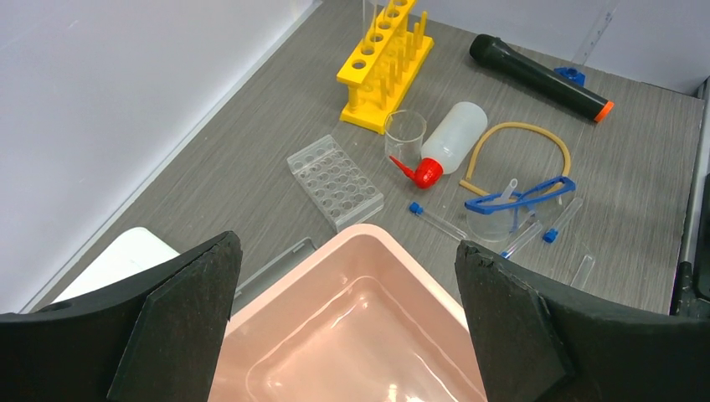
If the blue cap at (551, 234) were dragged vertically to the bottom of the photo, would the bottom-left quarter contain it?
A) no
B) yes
A) no
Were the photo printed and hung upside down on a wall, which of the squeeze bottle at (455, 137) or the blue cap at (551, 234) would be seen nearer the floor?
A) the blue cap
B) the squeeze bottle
B) the squeeze bottle
